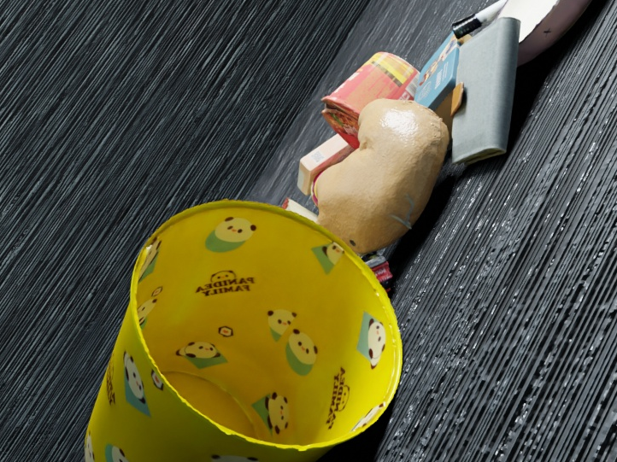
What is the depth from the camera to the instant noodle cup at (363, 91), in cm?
108.6
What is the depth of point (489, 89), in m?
0.75
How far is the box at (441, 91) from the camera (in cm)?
92.8
